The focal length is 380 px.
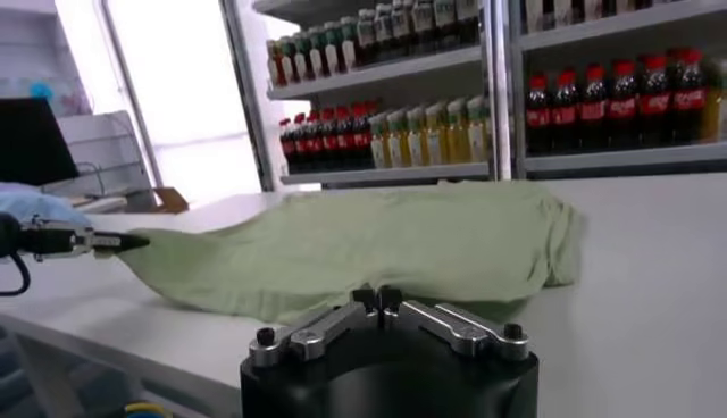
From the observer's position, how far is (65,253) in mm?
440

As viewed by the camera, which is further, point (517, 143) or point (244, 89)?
point (244, 89)

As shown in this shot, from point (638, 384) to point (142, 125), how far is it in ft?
11.369

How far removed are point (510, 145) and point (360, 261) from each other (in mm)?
801

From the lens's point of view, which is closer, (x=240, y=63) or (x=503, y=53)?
(x=503, y=53)

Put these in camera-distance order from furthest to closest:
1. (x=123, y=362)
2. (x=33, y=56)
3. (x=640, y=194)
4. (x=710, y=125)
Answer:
1. (x=33, y=56)
2. (x=710, y=125)
3. (x=640, y=194)
4. (x=123, y=362)

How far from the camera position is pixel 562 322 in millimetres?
323

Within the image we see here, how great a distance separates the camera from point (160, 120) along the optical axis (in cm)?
287.5

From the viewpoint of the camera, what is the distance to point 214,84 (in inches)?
98.99

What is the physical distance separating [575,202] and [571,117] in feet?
2.170

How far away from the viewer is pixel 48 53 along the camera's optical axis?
9.381 feet

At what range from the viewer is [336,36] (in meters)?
1.389

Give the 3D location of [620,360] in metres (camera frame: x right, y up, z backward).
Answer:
(0.184, -0.107, -0.272)

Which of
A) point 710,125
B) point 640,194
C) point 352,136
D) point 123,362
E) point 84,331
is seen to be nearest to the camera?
point 123,362

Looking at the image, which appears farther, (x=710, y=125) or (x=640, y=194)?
(x=710, y=125)

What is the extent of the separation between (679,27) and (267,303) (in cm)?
147.3

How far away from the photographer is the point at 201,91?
259.1 cm

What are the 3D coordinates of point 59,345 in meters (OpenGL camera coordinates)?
(-0.362, -0.155, -0.439)

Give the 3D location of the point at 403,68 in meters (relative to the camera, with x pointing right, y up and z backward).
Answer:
(0.124, 0.492, -1.278)

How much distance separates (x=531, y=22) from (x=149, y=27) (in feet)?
8.655

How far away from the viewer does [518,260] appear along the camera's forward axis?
1.364ft

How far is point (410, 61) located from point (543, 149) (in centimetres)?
51.2

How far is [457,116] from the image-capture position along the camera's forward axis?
125.8cm
